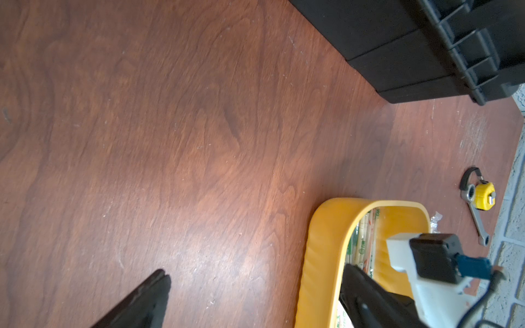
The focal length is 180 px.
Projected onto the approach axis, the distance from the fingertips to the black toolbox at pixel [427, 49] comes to 135 millimetres.
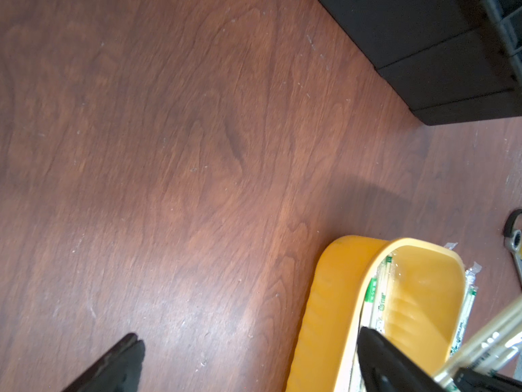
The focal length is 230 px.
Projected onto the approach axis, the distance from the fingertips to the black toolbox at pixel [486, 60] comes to 135 millimetres.
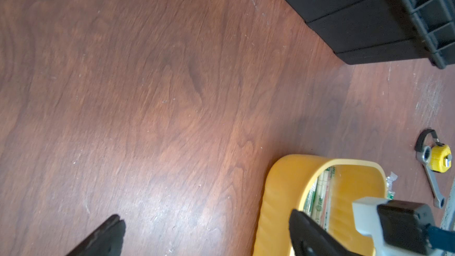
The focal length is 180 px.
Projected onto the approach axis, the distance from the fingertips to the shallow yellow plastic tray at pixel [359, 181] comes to 121 millimetres.
